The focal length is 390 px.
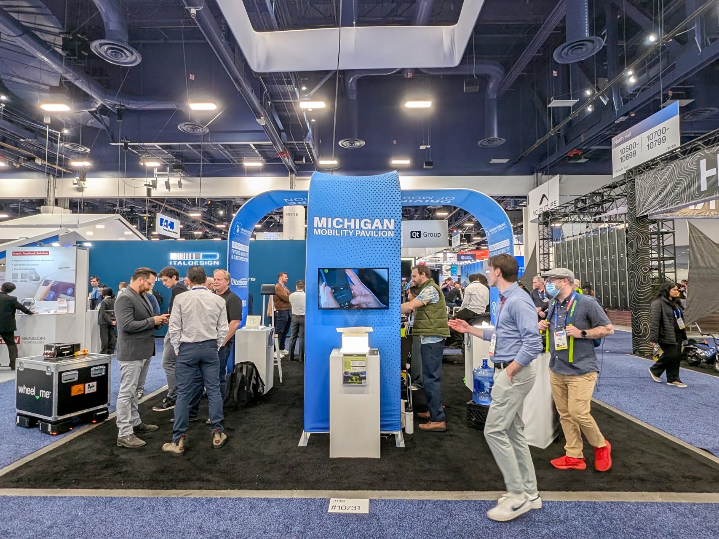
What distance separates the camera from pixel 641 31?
28.2 feet

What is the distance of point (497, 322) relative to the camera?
2635 mm

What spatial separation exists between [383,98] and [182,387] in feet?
36.1

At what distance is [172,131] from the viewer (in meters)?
10.4

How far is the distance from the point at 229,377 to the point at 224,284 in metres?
1.24

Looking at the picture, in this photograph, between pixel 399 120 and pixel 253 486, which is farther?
pixel 399 120

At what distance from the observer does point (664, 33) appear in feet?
25.9

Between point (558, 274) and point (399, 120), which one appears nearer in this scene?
point (558, 274)

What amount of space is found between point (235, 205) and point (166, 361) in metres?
15.2

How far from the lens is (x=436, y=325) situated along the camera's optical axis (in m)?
3.87

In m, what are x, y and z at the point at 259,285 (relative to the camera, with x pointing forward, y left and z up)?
(11.57, 2.99, -0.47)

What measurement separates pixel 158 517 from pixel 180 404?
107 cm

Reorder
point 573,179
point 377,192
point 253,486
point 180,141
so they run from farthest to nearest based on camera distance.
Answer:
point 573,179 > point 180,141 > point 377,192 > point 253,486

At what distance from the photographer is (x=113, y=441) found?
3670 mm

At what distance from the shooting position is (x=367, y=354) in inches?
133

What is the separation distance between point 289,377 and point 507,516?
4440 millimetres

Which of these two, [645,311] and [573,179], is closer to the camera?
[645,311]

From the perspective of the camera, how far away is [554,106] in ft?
32.3

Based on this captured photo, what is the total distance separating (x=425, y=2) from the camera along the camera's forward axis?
7.02 metres

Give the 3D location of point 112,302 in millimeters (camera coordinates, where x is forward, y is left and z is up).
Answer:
(6937, 4441, -596)

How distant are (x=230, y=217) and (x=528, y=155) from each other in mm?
14962

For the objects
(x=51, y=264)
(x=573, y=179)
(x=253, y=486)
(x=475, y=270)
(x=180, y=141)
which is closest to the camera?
(x=253, y=486)

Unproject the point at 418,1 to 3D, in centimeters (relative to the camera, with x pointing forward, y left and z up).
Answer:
(750, -114, 518)
